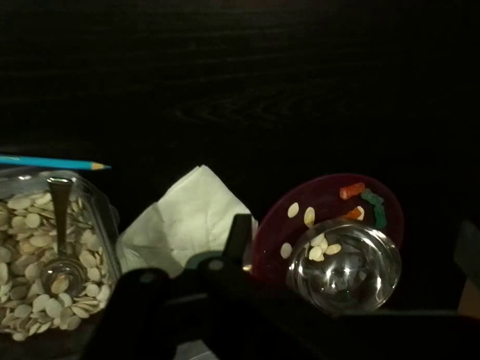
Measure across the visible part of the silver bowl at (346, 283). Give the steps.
Actual size ≈ 12.1 cm
Edge pixels: (294, 245), (393, 289)
Apparent size = sqrt((393 - 294)^2 + (289 - 245)^2) = 108 px
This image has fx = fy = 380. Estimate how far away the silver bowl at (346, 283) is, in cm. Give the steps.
Depth = focal length * actual size / apparent size = 380 * 12.1 / 108 = 42.6 cm
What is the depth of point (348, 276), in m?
0.43
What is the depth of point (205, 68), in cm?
32.6
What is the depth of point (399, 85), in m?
0.39
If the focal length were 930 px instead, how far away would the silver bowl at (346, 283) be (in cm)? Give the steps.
Depth = focal length * actual size / apparent size = 930 * 12.1 / 108 = 104.2 cm
